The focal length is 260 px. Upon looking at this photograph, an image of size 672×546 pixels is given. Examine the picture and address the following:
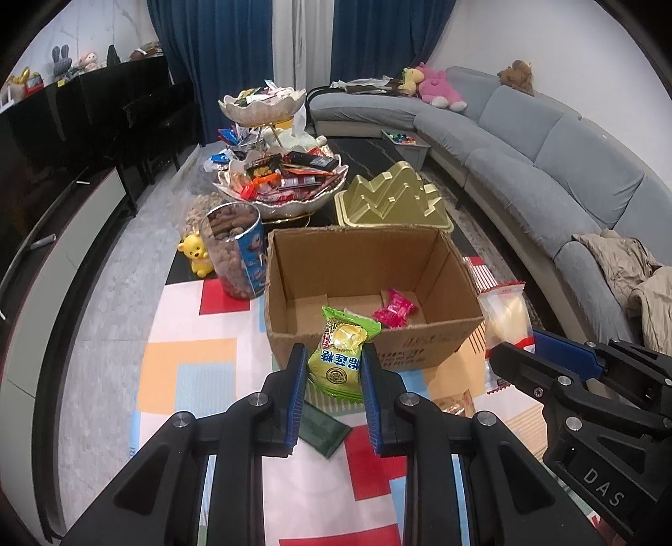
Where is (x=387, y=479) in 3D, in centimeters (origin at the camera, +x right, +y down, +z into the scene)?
(7.0, 25.0, 26.0)

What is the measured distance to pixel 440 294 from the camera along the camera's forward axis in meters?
0.355

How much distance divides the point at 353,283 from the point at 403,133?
1762mm

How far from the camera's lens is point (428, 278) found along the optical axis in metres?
0.387

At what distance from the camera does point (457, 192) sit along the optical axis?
4.712 ft

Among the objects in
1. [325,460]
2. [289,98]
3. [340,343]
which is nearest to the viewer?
[340,343]

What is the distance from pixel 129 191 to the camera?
1196 millimetres

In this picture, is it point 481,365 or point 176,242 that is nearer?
point 481,365

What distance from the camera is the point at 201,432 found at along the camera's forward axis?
66 mm

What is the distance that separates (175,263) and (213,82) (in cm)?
227.6

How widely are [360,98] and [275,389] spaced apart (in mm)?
2022

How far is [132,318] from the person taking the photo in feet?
2.790

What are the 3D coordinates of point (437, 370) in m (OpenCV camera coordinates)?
(0.160, 0.131, 0.360)

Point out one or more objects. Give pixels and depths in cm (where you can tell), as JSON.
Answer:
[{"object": "grey sofa", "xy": [546, 168]}, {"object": "brown packet", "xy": [456, 403], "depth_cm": 29.4}, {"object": "pink wrapped sweet", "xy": [395, 309], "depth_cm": 37.6}, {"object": "gold lidded container", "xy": [393, 202], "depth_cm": 39.3}, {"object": "yellow bear toy", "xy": [195, 256], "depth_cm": 42.9}, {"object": "open cardboard box", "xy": [381, 348]}]

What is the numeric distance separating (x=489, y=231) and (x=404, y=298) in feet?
3.878

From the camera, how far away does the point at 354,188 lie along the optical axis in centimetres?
39.9

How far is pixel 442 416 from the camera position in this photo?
0.068 metres

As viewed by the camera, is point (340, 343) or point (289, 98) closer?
point (340, 343)
